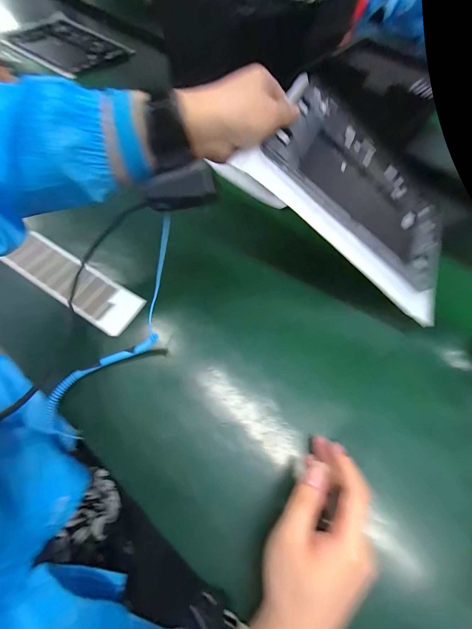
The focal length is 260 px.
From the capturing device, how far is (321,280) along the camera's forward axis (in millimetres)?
383

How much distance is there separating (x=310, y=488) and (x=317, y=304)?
243 millimetres

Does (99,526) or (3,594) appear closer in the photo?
(3,594)

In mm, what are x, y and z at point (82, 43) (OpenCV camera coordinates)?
(-406, -716, 696)

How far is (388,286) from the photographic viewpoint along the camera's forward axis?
309 mm

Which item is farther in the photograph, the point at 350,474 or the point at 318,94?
the point at 318,94

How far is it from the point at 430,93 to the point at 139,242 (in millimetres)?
782

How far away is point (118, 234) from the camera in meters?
0.363

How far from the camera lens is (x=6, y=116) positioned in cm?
20.1

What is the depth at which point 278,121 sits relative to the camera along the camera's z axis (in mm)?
249

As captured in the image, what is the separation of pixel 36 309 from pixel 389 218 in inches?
19.39

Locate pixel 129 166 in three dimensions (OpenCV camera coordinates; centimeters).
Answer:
(-9.6, -13.5, 24.0)

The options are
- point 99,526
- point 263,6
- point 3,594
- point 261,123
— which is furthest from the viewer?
point 263,6

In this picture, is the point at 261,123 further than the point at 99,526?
No

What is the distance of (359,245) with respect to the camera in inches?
11.82

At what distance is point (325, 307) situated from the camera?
0.393m

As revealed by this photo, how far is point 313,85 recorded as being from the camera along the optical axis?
0.325m

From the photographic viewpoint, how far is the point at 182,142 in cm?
23.2

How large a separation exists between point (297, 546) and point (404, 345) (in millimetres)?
283

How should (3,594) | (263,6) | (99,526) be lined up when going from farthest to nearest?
(263,6) → (99,526) → (3,594)

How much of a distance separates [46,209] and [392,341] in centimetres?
45.0

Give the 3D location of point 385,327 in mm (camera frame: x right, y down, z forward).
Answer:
(214, 18, 374)

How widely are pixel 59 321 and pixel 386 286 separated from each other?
0.408 metres
